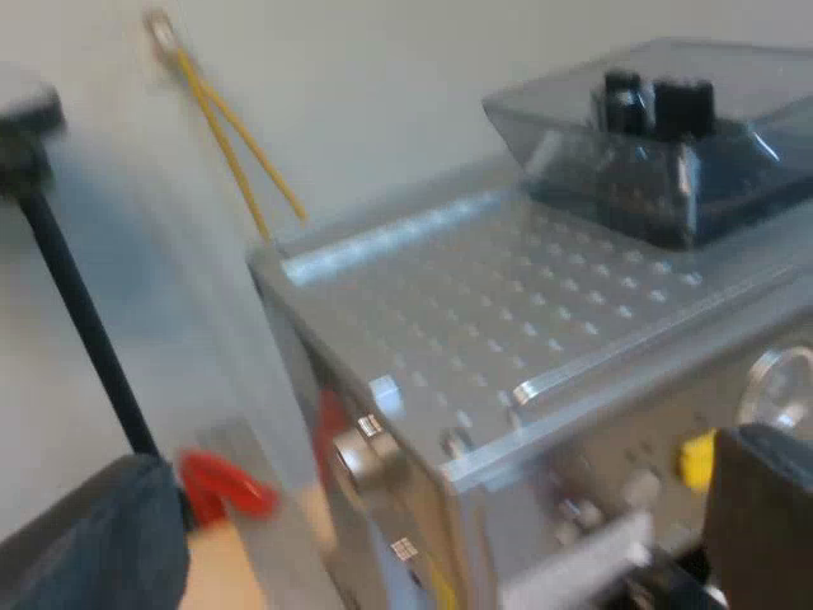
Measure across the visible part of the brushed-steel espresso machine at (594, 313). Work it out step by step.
True size ≈ 25.7 cm
Opposite edges: (503, 93), (692, 548)
Size in the image = √((692 - 503)² + (548 - 93)²) = 493 px
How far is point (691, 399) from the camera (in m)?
0.293
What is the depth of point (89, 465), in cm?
103.5
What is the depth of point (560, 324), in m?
0.315
